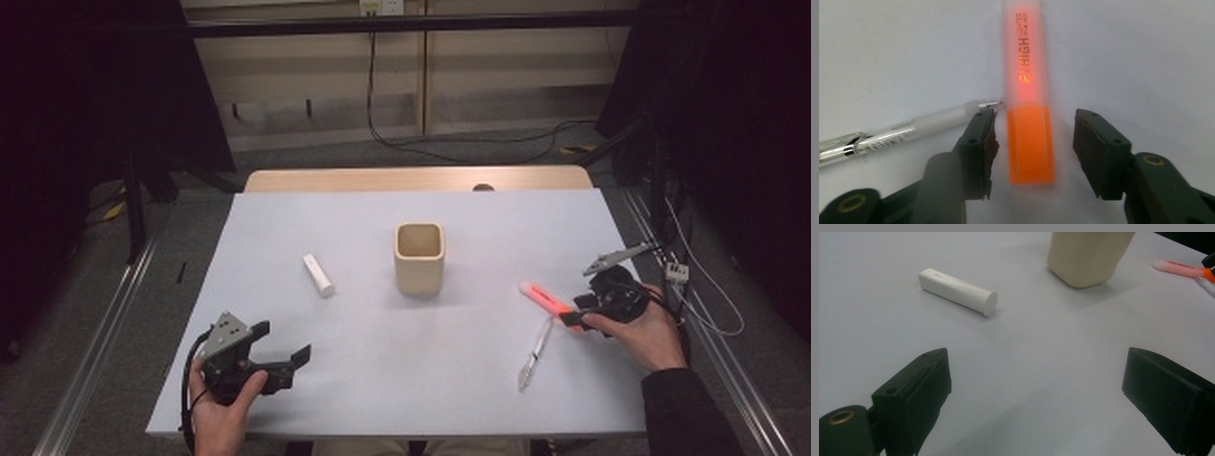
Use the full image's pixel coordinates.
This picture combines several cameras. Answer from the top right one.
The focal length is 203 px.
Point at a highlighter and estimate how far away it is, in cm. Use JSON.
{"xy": [1029, 116], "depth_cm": 11.0}
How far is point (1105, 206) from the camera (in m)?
0.11
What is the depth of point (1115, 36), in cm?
13.2
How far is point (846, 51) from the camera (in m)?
0.14
